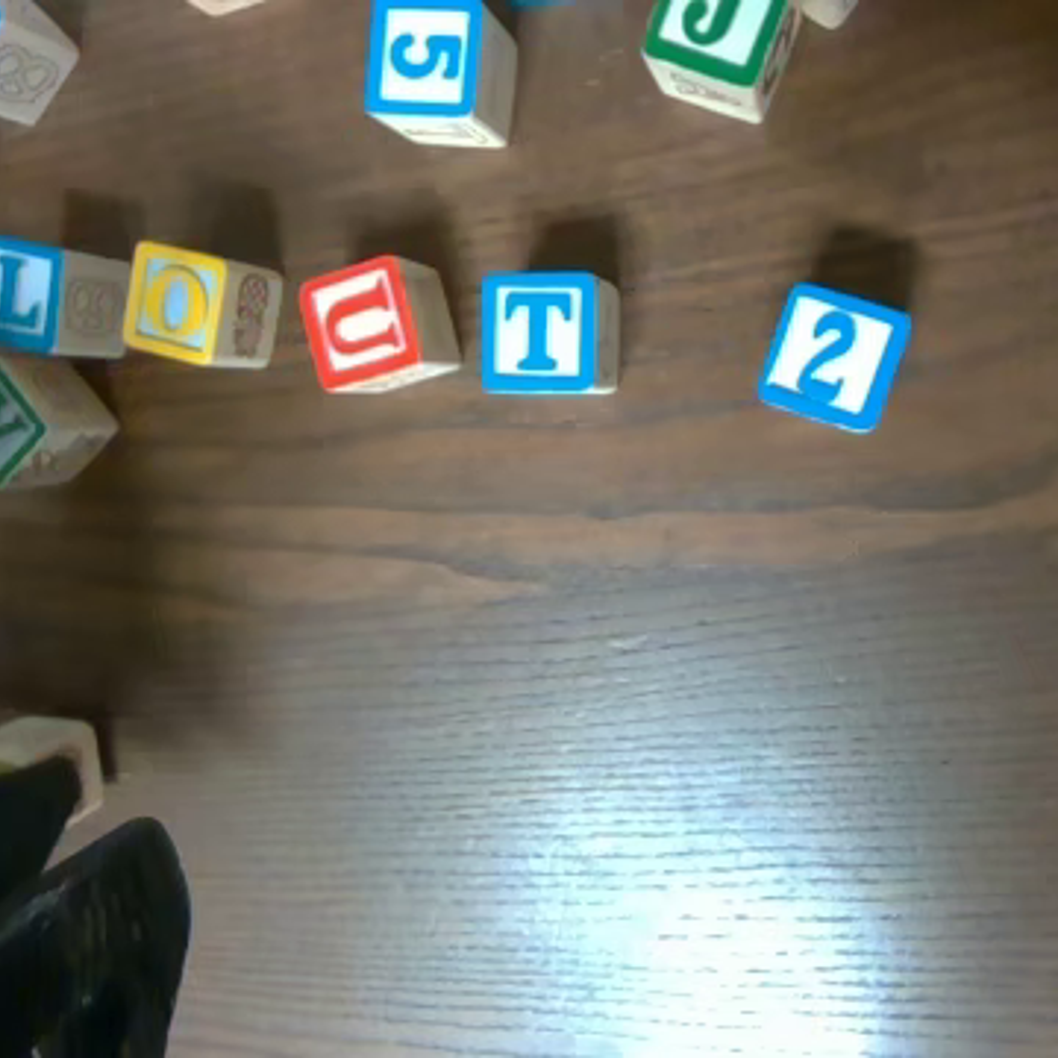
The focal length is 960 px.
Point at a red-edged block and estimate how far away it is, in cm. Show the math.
Pixel: (377, 321)
Opposite edges: (312, 344), (445, 306)
Size in pixels = sqrt((445 - 312)**2 + (344 - 306)**2) = 138 px
Actual size ~ 3.8 cm
Depth = focal length * actual size / size in pixels = 960 * 3.8 / 138 = 26.4 cm
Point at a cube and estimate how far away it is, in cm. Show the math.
Pixel: (442, 54)
Opposite edges: (367, 68), (514, 77)
Size in pixels = sqrt((514 - 367)**2 + (77 - 68)**2) = 147 px
Actual size ~ 3.9 cm
Depth = focal length * actual size / size in pixels = 960 * 3.9 / 147 = 25.5 cm
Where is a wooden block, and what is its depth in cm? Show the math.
Pixel: (201, 298)
Opposite edges: (190, 363), (214, 257)
Size in pixels = sqrt((214 - 190)**2 + (363 - 257)**2) = 109 px
Actual size ~ 3.0 cm
Depth = focal length * actual size / size in pixels = 960 * 3.0 / 109 = 26.4 cm
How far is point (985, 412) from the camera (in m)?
0.25
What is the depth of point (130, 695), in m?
0.32
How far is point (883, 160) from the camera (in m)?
0.25
